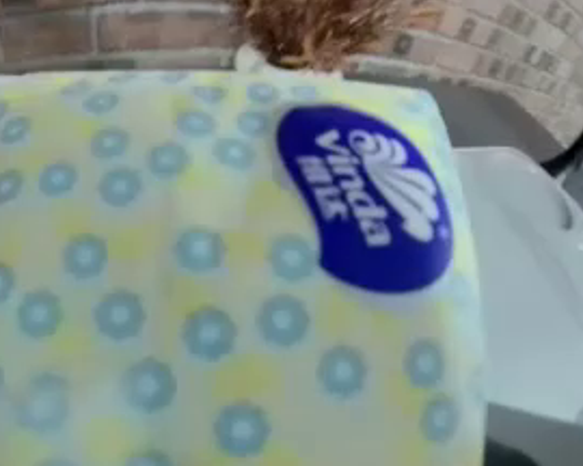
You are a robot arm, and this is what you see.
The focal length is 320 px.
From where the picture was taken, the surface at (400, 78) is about 58.8 cm away.
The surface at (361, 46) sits 26.2 cm from the camera.
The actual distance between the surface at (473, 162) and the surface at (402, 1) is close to 13.8 cm.
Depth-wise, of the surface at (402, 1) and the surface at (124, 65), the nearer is the surface at (402, 1).
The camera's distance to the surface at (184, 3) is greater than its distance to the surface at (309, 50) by 8.4 cm.
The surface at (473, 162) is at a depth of 27.1 cm.
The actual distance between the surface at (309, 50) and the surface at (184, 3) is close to 21.3 cm.
